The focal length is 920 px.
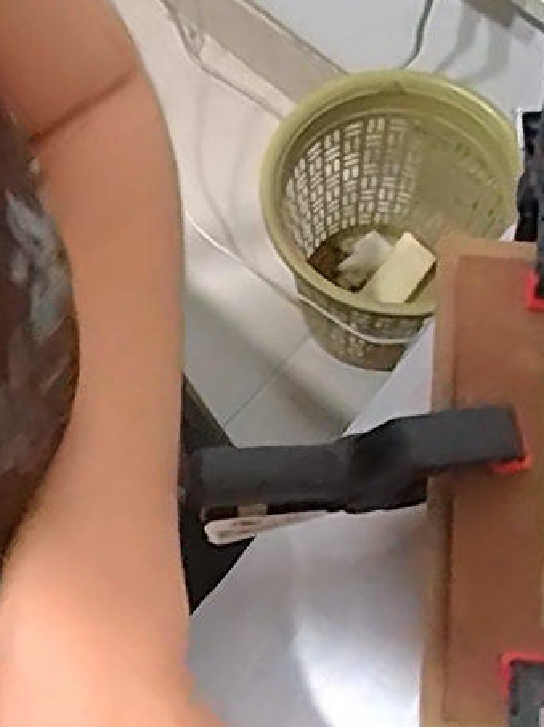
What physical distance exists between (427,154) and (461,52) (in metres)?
0.135

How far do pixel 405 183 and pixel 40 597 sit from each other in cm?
90.5

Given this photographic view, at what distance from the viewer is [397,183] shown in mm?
1087

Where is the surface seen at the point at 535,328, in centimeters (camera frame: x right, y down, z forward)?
(9.3, -1.2, 32.6)

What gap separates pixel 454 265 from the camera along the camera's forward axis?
334 mm

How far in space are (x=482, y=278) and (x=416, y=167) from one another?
77.1cm

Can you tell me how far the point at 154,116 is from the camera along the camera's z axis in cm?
35.3

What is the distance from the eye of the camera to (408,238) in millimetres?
1155

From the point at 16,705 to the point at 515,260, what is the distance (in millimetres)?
218

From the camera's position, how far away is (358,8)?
40.26 inches

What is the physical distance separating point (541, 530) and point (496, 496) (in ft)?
0.058

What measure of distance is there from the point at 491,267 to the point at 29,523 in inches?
7.18

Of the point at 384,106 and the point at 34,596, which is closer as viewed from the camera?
the point at 34,596

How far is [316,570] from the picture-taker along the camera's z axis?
349 millimetres

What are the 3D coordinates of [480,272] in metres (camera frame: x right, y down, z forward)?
(0.075, -0.033, 0.330)

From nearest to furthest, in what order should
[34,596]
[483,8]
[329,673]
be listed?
1. [34,596]
2. [329,673]
3. [483,8]

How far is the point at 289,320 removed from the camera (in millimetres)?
1146

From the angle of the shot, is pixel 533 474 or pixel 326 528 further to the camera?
pixel 326 528

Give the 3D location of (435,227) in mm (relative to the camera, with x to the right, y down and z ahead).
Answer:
(202, -168, 1143)

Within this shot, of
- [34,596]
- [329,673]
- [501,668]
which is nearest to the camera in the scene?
[34,596]

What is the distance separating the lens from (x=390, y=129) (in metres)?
1.008

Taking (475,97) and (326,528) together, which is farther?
(475,97)

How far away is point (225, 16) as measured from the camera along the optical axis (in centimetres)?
122.3
